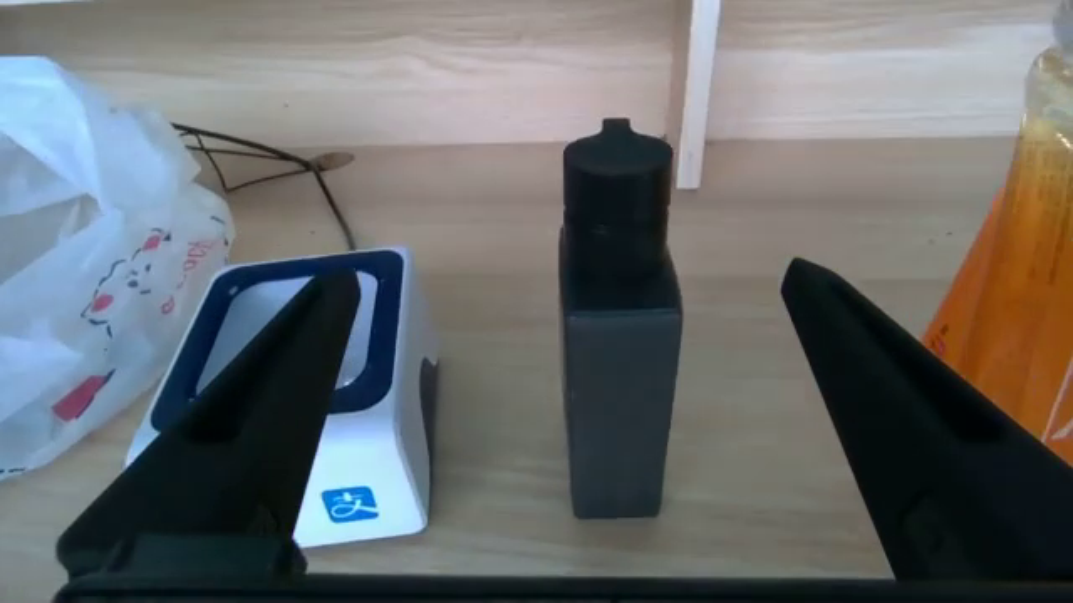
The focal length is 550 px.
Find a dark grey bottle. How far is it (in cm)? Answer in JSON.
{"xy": [621, 386], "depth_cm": 16.1}
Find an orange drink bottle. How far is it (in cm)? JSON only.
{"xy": [1026, 319], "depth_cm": 15.5}
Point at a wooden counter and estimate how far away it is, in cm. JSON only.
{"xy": [805, 235], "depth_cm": 35.5}
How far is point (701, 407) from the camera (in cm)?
25.2
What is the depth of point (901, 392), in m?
0.083
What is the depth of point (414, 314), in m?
0.239
